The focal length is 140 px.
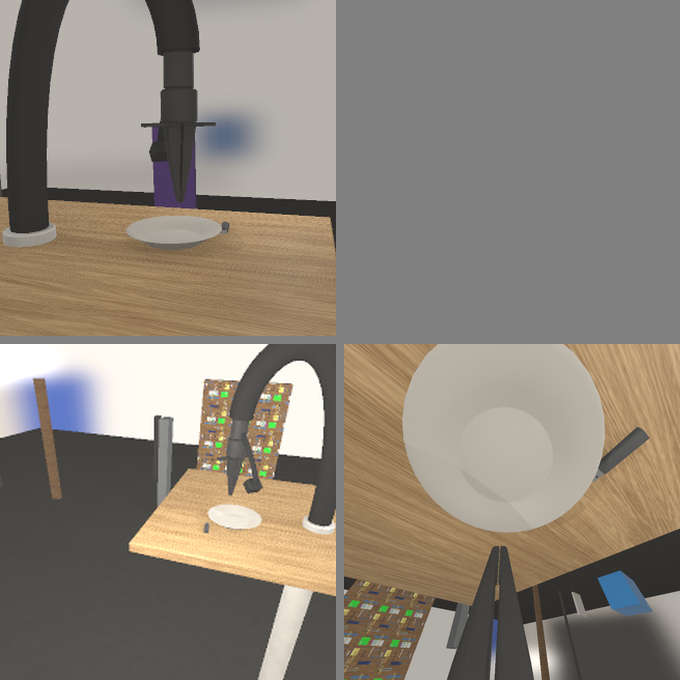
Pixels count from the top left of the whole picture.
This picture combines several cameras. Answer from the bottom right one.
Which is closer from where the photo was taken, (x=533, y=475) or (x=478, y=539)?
(x=533, y=475)

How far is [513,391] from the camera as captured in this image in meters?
0.096

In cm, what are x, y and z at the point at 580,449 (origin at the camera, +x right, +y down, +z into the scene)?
(5.7, -5.3, 11.5)

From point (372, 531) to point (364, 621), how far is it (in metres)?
1.620

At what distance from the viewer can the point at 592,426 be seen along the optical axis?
0.101 m

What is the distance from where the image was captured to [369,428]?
0.390 feet

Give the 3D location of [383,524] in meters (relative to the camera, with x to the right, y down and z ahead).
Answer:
(-0.187, 0.018, 0.198)

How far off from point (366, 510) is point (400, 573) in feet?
0.630

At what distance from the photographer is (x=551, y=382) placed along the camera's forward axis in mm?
88

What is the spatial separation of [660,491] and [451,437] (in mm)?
233

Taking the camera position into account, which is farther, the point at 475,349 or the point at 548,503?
the point at 548,503

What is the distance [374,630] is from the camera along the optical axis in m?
1.138

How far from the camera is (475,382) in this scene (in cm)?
9.0

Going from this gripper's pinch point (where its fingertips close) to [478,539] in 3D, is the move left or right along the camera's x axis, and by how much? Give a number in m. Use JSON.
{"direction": "left", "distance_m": 0.044}

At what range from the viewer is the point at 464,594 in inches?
15.16

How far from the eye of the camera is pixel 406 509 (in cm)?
17.9

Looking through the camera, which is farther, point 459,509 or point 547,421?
point 459,509

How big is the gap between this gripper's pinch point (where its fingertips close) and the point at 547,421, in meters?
0.107

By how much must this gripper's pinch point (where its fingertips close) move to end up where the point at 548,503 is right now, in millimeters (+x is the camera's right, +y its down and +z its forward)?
(52, -38, 48)

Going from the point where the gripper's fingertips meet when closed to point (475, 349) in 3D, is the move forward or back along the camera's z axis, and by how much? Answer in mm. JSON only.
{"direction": "back", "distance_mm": 31}

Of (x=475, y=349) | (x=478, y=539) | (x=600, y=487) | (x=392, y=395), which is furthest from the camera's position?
(x=478, y=539)

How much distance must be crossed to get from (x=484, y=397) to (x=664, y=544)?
260.0 centimetres

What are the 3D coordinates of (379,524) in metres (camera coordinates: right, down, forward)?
(-0.192, 0.018, 0.199)

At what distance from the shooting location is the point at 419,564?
0.905ft

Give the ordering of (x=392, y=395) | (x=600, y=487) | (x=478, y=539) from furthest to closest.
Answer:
(x=478, y=539) → (x=600, y=487) → (x=392, y=395)

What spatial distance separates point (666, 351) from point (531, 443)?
10.0 cm

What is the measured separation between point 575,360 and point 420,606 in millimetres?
1971
